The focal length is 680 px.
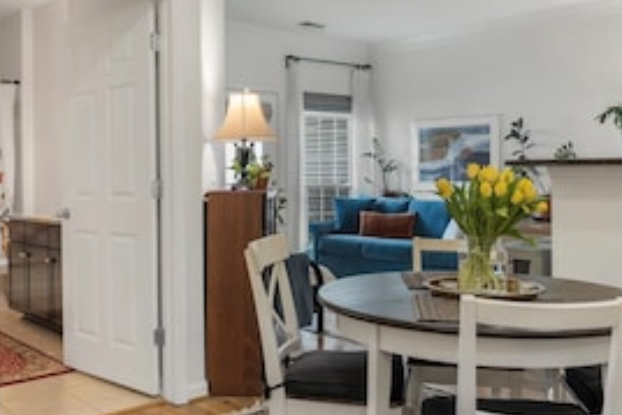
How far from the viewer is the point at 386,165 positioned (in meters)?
8.19

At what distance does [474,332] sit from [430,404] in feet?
1.55

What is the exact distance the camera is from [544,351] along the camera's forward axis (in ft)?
5.45

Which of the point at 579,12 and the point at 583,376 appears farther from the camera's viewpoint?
the point at 579,12

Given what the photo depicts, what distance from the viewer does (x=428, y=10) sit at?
6752 mm

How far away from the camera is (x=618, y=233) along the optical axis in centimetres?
330

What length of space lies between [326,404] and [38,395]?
2.07 metres

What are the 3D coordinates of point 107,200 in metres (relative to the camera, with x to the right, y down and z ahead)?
(-1.14, -0.04, 3.71)

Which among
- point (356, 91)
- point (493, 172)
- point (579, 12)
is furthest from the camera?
point (356, 91)

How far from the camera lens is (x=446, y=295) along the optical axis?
7.23ft

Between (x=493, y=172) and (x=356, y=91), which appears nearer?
(x=493, y=172)

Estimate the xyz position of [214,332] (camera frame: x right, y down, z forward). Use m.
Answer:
(-0.52, 0.66, 3.60)

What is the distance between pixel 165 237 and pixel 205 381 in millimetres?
799

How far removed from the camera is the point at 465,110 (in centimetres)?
756

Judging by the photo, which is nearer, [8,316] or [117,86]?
[117,86]

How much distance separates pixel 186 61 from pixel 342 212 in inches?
155

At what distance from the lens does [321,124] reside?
7.96 metres

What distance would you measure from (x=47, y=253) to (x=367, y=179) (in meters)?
4.39

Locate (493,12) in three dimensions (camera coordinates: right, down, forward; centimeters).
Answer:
(184, -200, 692)

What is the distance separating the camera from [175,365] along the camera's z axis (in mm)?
3442

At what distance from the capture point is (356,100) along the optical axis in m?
8.27

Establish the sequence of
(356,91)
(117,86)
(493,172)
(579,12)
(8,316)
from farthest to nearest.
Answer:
1. (356,91)
2. (579,12)
3. (8,316)
4. (117,86)
5. (493,172)

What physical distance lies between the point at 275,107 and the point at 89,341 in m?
4.10
